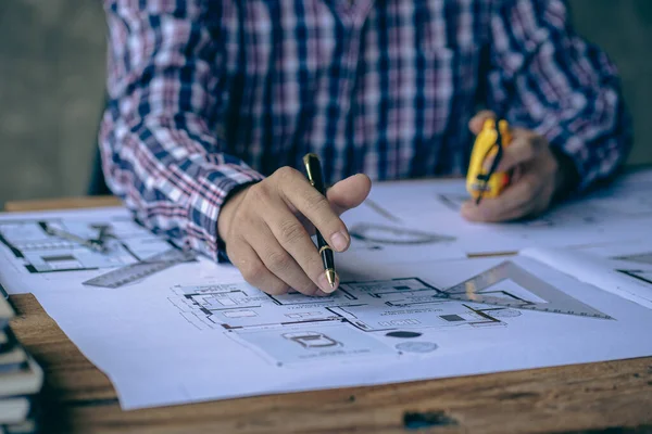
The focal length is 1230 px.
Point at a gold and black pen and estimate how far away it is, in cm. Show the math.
Position in the image: (321, 188)
Opposite edges: (311, 153), (331, 286)
Size in the image = sqrt((331 - 311)^2 + (286 - 153)^2) = 134 px
True size: about 12.5 cm
Depth = focal length * true size / size in the image = 1230 * 12.5 / 134 = 114.7 cm
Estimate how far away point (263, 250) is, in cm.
109.2
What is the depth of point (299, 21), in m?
1.617
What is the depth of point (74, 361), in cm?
93.3
